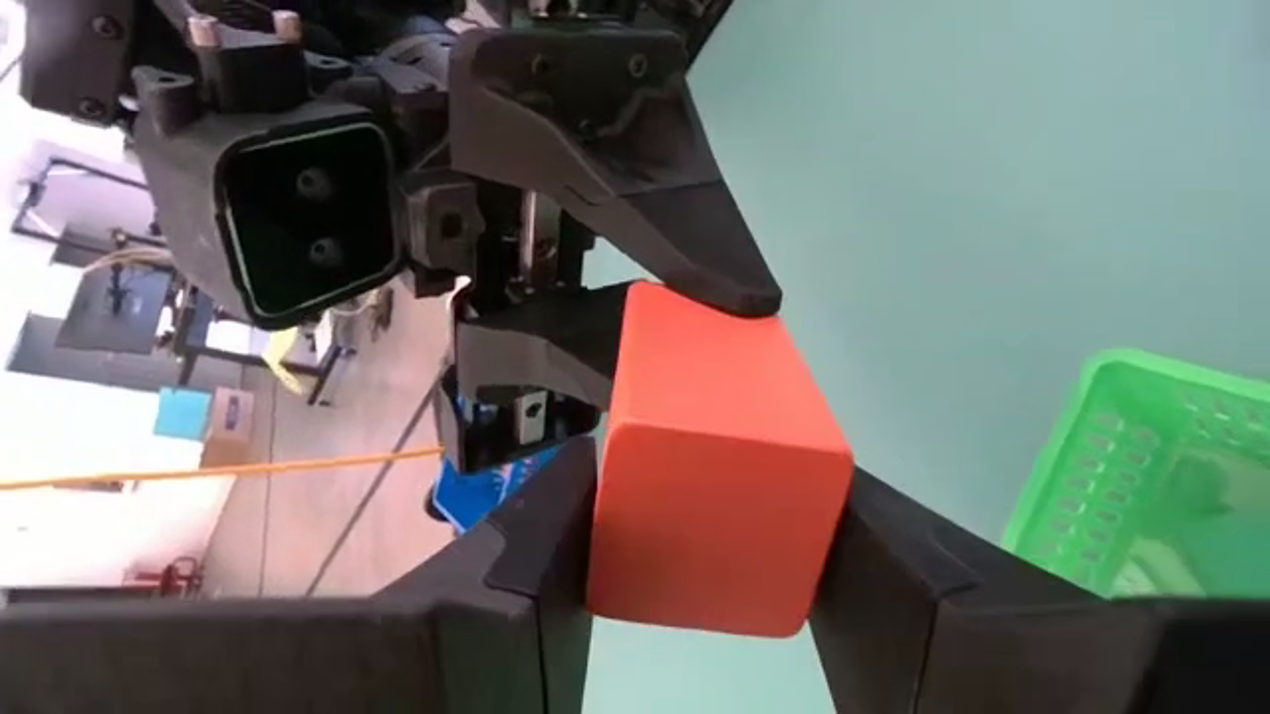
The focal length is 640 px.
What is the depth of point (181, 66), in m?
0.19
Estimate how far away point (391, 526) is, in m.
2.97
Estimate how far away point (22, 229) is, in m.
3.93
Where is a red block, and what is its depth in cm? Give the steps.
Pixel: (725, 469)
Edges: (606, 447), (847, 484)
Apparent size = sqrt((847 - 606)**2 + (484 - 447)**2) = 244 px
Physical size ~ 2.9 cm
Distance from the camera = focal length * physical size / apparent size = 640 * 2.9 / 244 = 7.6 cm
